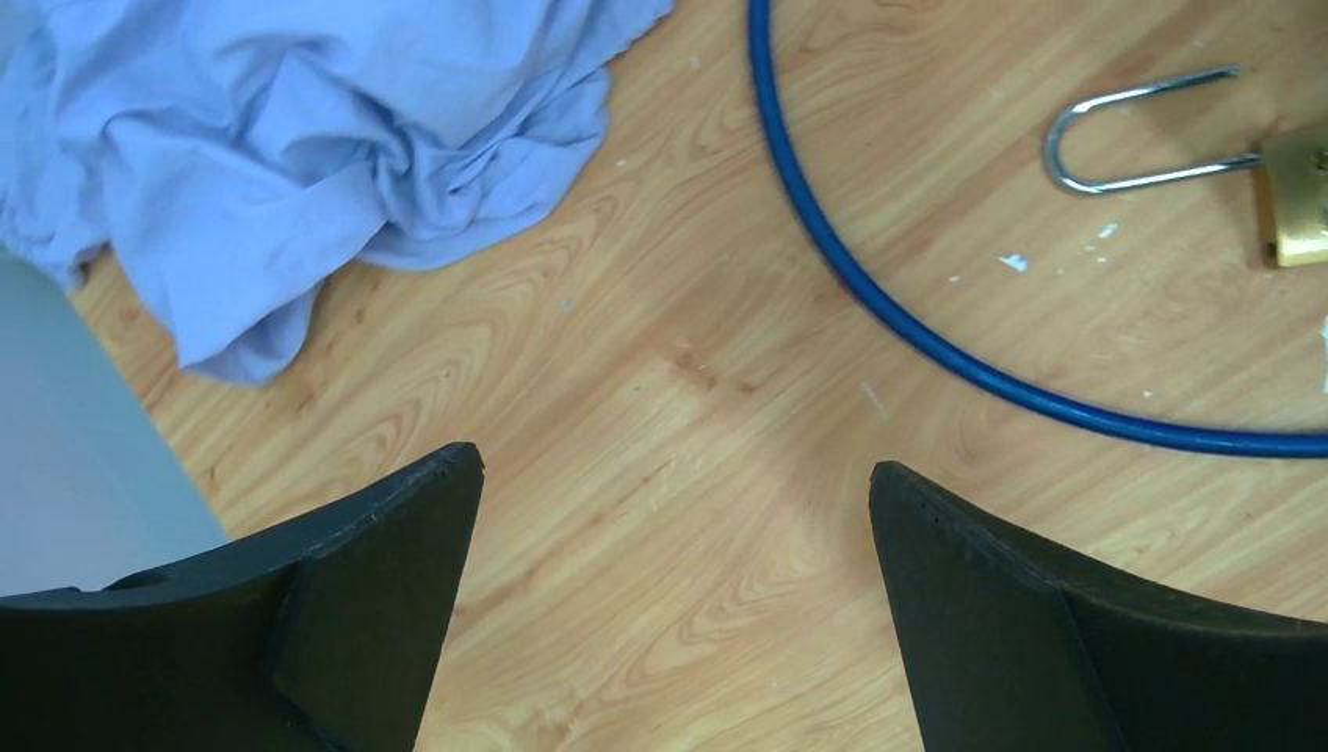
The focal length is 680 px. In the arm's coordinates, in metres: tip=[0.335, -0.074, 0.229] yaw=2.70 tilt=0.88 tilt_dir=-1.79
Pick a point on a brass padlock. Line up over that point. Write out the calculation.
Brass padlock: at (1288, 163)
Where the gripper would land: (782, 411)
Error right in the picture ≈ 0.216 m
Error up in the picture ≈ 0.113 m
Picture right, in the arm's axes = (cos(yaw), sin(yaw)) = (cos(2.70), sin(2.70)) = (-0.904, 0.427)
Picture up, in the arm's axes = (-sin(yaw), cos(yaw)) = (-0.427, -0.904)
Move = error right * picture right + error up * picture up = 0.216 * (-0.904, 0.427) + 0.113 * (-0.427, -0.904) = (-0.244, -0.010) m
Goal = tip + move = (0.335, -0.074) + (-0.244, -0.010) = (0.091, -0.084) m
Distance to move = sqrt((-0.244)^2 + (-0.010)^2) = 0.244 m
Lined up before the move (within 0.02 m)? 0.244 >= 0.02, so no
